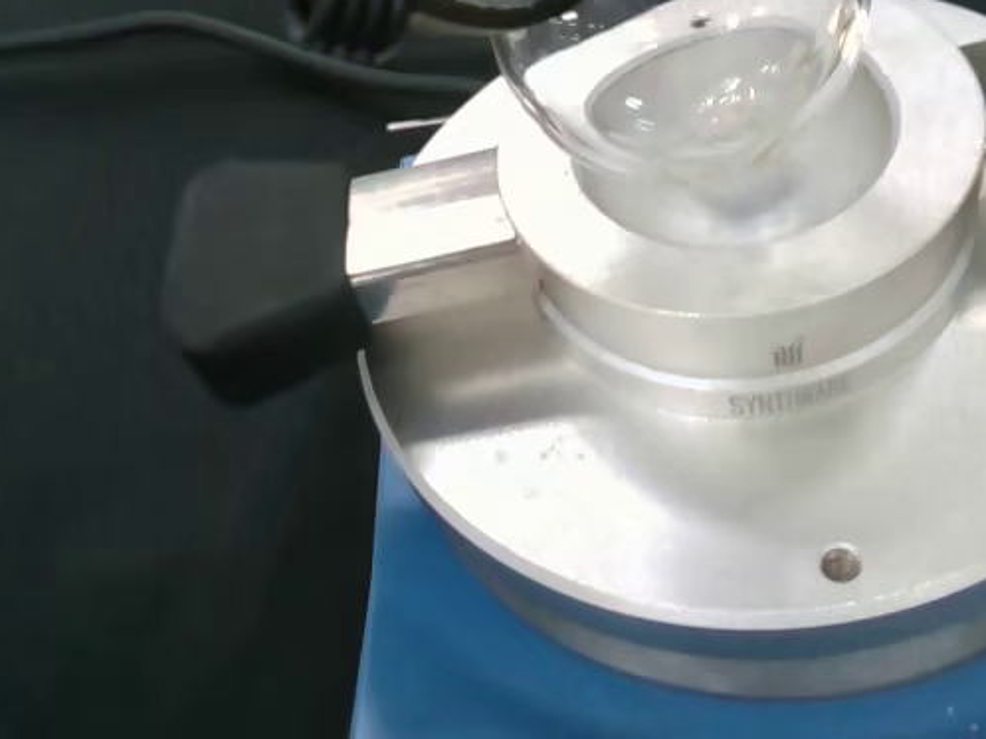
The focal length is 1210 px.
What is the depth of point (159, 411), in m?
0.331
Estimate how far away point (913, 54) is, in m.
0.196
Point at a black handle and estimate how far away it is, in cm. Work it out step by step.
Location: (260, 304)
Edges: (166, 292), (344, 269)
Span in the image = √((344 − 166)² + (292 − 269)²) = 179 px
Real span ≈ 2.8 cm
Distance = focal length × real span ÷ span in the image = 1210 × 2.8 ÷ 179 = 18.9 cm
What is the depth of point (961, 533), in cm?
17.2
